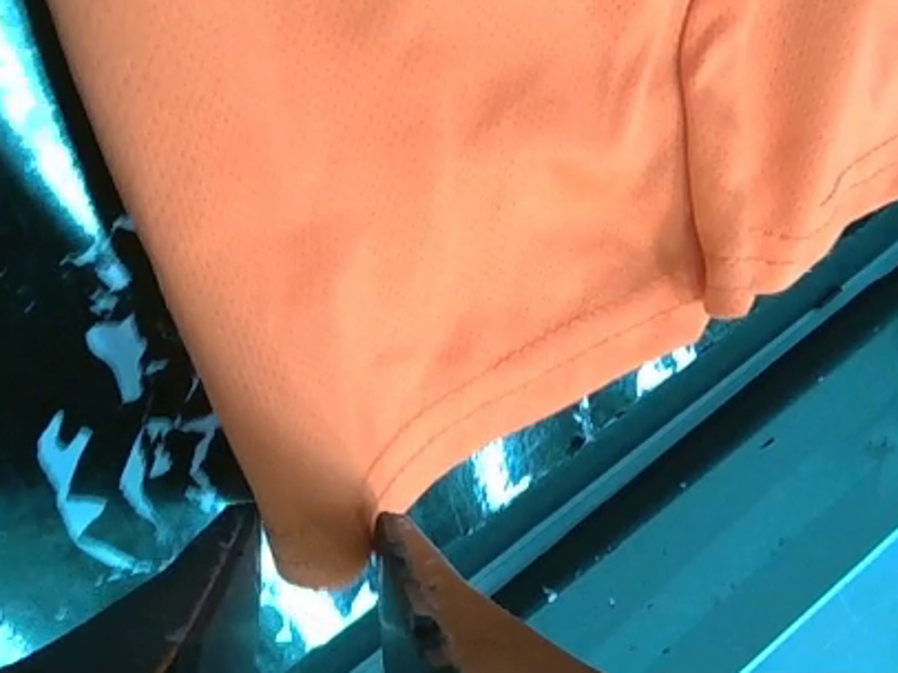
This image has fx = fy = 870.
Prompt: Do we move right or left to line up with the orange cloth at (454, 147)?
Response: right

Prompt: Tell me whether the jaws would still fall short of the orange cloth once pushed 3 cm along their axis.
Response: yes

